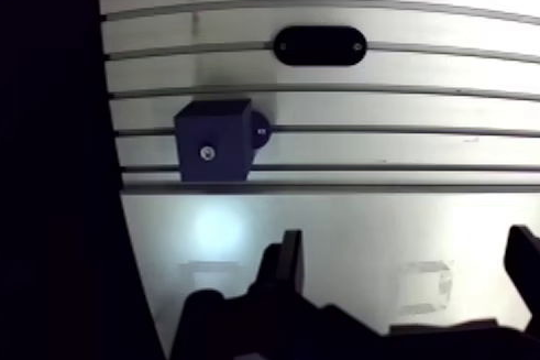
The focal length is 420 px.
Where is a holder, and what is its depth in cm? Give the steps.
Position in the image: (320, 45)
Edges: (269, 46), (367, 46)
Size in the image = 367 - 269 = 98 px
Actual size ≈ 11.0 cm
Distance from the camera = focal length × actual size / size in the image = 420 × 11.0 / 98 = 47.1 cm
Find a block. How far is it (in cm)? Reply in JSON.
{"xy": [213, 141], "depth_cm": 43.2}
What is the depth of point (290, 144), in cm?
51.1
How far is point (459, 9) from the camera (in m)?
0.45
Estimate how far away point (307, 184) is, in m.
0.54
